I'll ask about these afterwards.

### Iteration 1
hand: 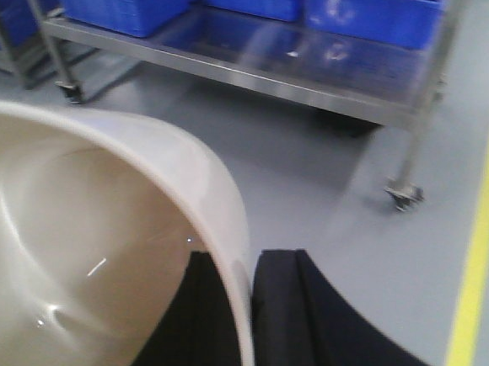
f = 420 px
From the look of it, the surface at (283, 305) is 93 millimeters from the camera.
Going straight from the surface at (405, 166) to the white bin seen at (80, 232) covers 1198 millimeters.
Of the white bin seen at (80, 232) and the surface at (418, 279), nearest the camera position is the white bin seen at (80, 232).

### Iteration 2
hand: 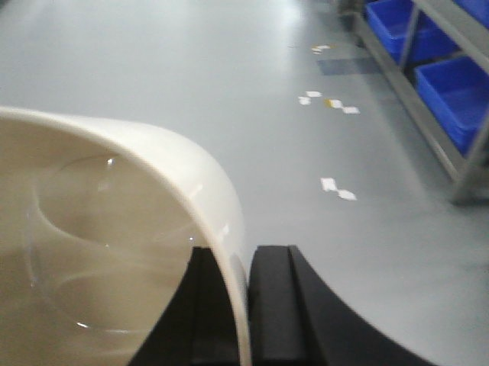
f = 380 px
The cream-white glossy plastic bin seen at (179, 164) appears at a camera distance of 111 millimeters.
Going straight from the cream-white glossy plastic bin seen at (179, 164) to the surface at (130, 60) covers 2305 millimeters.
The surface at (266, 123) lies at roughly 1776 millimeters from the camera.
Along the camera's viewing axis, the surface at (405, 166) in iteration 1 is 1249 millimeters out.
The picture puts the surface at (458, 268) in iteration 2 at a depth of 1219 millimeters.
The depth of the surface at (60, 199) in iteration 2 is 174 millimeters.
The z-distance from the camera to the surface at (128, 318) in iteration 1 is 191 millimeters.
